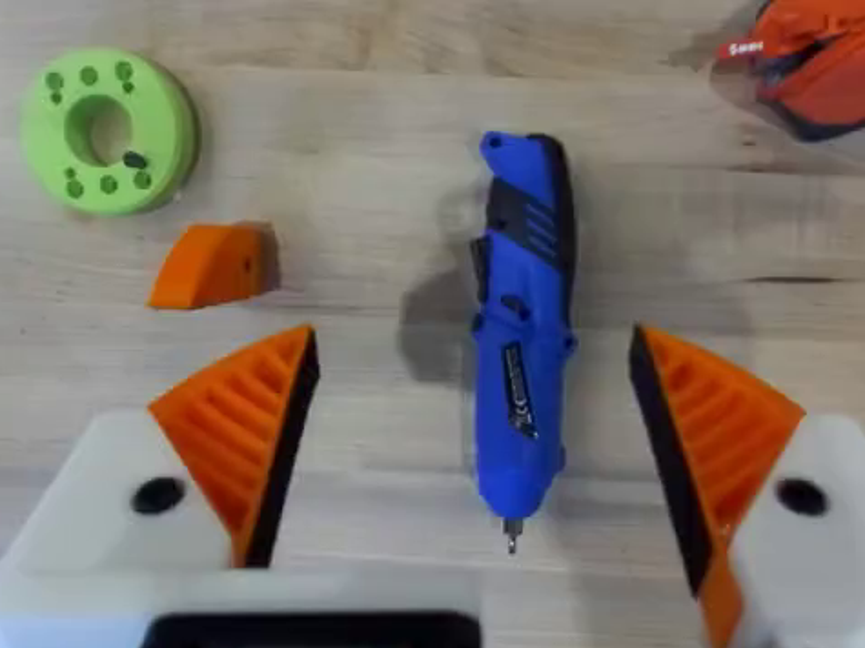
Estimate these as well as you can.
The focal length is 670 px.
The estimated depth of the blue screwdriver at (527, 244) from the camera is 34 cm.
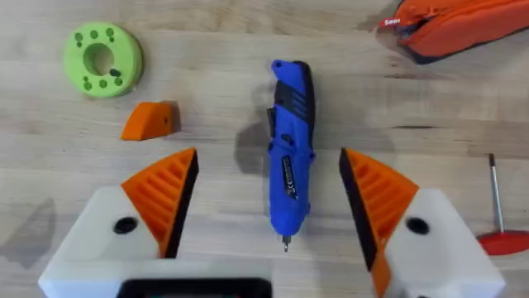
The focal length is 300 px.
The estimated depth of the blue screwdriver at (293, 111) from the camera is 34 cm.
